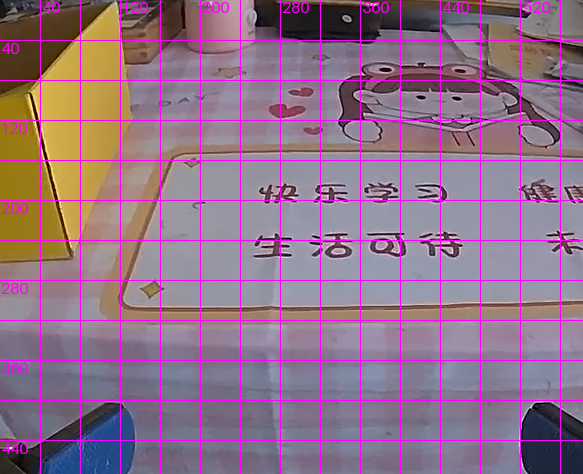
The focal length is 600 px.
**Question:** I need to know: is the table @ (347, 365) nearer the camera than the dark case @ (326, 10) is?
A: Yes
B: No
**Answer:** A

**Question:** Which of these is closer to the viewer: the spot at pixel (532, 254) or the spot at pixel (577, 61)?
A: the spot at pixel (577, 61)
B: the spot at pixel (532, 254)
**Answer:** B

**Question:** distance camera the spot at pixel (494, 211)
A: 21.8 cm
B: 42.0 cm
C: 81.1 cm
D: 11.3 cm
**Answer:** B

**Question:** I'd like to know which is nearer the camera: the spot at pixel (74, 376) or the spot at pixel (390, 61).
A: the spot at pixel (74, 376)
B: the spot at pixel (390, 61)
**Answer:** A

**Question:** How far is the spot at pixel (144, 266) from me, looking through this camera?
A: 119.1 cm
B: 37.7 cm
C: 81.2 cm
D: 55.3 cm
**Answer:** B

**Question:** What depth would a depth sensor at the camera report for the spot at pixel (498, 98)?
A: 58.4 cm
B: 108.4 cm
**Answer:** A

